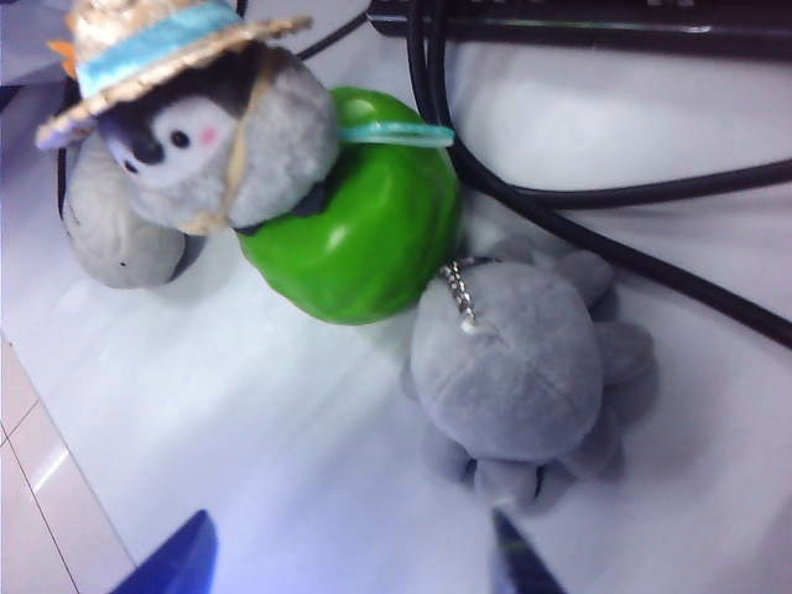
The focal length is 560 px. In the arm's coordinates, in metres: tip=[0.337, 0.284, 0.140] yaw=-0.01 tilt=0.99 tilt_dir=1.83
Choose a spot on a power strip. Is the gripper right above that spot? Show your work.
Power strip: at (730, 27)
Where the gripper would land: (500, 521)
Offset right in the picture: about 0.091 m
Offset up in the picture: about 0.154 m
Picture right, in the arm's axes = (cos(yaw), sin(yaw)) = (cos(-0.01), sin(-0.01)) = (1.000, -0.010)
Picture up, in the arm's axes = (-sin(yaw), cos(yaw)) = (0.010, 1.000)
Move = offset right * picture right + offset up * picture up = 0.091 * (1.000, -0.010) + 0.154 * (0.010, 1.000) = (0.093, 0.153) m
Target = tip + move = (0.337, 0.284) + (0.093, 0.153) = (0.430, 0.437) m
Length of the move = sqrt(0.093^2 + 0.153^2) = 0.179 m
Lined up (within 0.02 m)? 0.179 >= 0.02, so no
